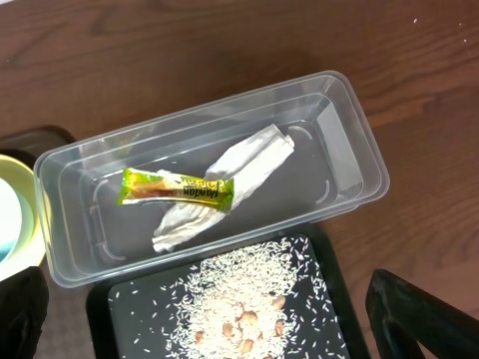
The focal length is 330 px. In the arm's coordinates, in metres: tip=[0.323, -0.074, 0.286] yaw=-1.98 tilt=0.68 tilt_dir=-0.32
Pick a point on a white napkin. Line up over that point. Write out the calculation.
White napkin: at (250, 160)
Where the gripper would land: (222, 268)
Offset right in the image ≈ 0.035 m
Offset up in the image ≈ 0.124 m
Image right, in the arm's axes = (cos(yaw), sin(yaw)) = (cos(-1.98), sin(-1.98)) = (-0.398, -0.917)
Image up, in the arm's axes = (-sin(yaw), cos(yaw)) = (0.917, -0.398)
Move = offset right × image right + offset up × image up = 0.035 × (-0.398, -0.917) + 0.124 × (0.917, -0.398) = (0.100, -0.081) m
Goal = tip + move = (0.323, -0.074) + (0.100, -0.081) = (0.423, -0.155) m
Distance to move = √(0.100² + (-0.081)²) = 0.129 m
Lined up already (within 0.02 m)? 0.129 ≥ 0.02, so no
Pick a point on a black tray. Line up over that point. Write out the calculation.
Black tray: at (147, 278)
Where the gripper would land: (222, 268)
Offset right in the image ≈ -0.089 m
Offset up in the image ≈ -0.011 m
Image right, in the arm's axes = (cos(yaw), sin(yaw)) = (cos(-1.98), sin(-1.98)) = (-0.398, -0.917)
Image up, in the arm's axes = (-sin(yaw), cos(yaw)) = (0.917, -0.398)
Move = offset right × image right + offset up × image up = -0.089 × (-0.398, -0.917) + (-0.011) × (0.917, -0.398) = (0.025, 0.086) m
Goal = tip + move = (0.323, -0.074) + (0.025, 0.086) = (0.348, 0.012) m
Distance to move = √(0.025² + 0.086²) = 0.090 m
Lined up already (within 0.02 m)? 0.090 ≥ 0.02, so no
